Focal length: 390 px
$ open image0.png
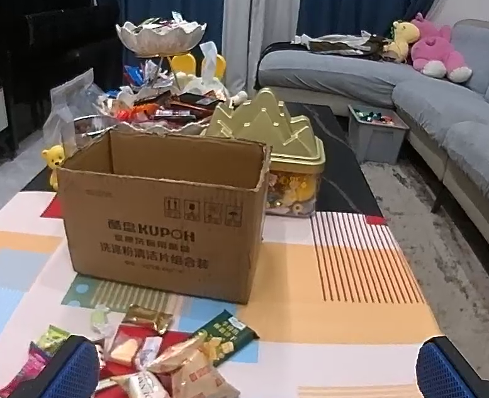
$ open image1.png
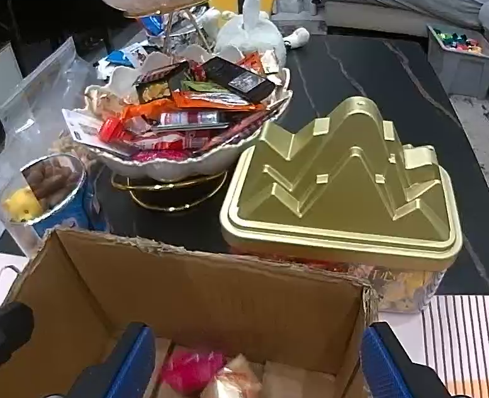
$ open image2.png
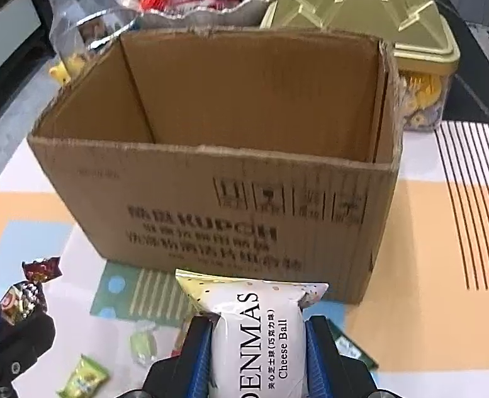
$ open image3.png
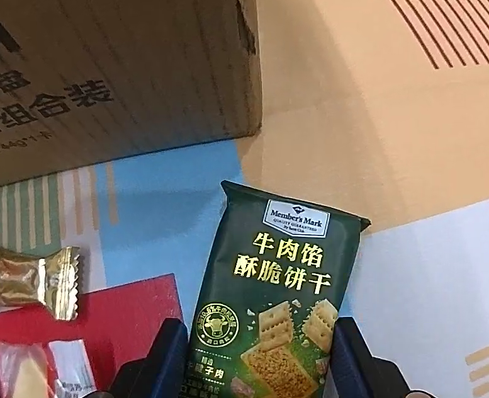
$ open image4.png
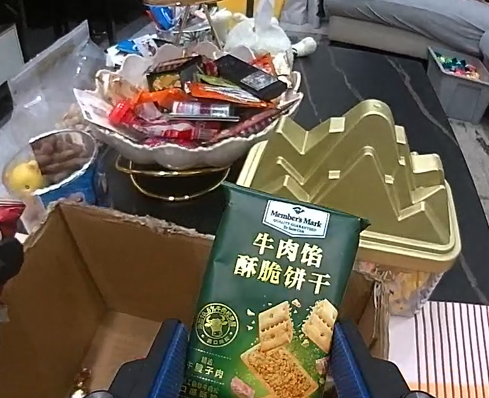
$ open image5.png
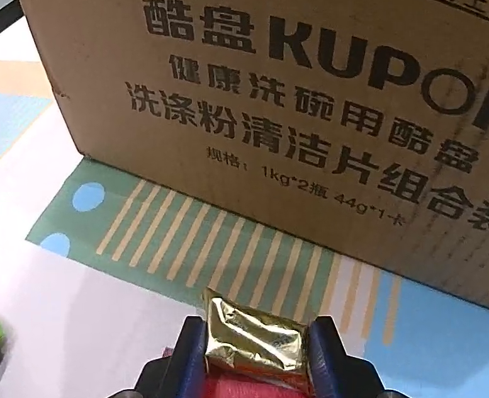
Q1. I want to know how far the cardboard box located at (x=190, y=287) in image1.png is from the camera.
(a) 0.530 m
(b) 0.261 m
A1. b

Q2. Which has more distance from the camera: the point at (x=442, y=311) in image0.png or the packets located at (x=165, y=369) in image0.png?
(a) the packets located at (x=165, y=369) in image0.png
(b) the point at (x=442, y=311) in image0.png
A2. b

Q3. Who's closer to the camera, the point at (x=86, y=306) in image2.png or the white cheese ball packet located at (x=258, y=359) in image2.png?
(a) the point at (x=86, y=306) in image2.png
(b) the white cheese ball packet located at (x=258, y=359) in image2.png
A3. b

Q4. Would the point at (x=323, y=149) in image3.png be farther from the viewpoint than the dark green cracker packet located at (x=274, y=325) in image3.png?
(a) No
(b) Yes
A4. b

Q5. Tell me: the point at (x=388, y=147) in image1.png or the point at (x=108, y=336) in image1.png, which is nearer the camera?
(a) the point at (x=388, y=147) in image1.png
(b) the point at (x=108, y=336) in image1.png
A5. a

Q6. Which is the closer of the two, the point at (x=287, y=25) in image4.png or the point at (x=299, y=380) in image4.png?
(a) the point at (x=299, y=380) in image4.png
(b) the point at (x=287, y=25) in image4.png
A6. a

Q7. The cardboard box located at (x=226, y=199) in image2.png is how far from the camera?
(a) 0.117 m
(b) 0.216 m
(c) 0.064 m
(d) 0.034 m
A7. b

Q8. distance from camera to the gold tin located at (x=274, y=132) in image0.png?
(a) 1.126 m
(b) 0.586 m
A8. b

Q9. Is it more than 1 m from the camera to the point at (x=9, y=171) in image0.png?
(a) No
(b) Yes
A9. b

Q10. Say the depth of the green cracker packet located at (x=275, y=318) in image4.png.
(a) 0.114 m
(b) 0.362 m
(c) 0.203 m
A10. a

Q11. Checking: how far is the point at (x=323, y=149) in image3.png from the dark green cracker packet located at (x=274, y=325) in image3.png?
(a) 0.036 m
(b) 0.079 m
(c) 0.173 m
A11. b

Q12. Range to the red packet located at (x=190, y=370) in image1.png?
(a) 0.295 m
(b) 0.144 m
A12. a

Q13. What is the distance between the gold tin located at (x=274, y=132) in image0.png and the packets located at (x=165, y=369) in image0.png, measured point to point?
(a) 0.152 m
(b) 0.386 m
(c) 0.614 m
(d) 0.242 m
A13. b

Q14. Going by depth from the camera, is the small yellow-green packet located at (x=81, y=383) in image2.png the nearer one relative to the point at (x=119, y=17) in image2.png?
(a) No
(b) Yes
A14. b

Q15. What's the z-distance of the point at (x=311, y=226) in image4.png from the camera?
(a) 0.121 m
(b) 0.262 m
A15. a

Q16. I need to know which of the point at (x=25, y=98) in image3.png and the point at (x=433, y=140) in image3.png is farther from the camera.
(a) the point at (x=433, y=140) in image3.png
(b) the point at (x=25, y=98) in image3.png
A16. a

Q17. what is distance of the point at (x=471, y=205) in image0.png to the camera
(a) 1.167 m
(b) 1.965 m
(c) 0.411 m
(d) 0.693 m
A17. a

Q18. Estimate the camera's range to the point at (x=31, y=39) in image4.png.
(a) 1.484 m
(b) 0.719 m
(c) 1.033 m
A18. a

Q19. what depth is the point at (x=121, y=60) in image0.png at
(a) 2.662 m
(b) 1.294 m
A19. a

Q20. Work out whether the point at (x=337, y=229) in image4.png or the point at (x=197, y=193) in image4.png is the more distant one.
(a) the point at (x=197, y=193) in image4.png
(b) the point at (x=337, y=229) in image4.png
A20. a

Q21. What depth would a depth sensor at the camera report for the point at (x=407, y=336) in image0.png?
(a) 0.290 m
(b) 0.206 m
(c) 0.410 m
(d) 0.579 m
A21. c

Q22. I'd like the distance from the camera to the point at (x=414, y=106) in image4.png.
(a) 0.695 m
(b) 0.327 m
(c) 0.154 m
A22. a

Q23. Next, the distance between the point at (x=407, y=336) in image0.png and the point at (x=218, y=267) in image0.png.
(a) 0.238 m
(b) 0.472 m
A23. a

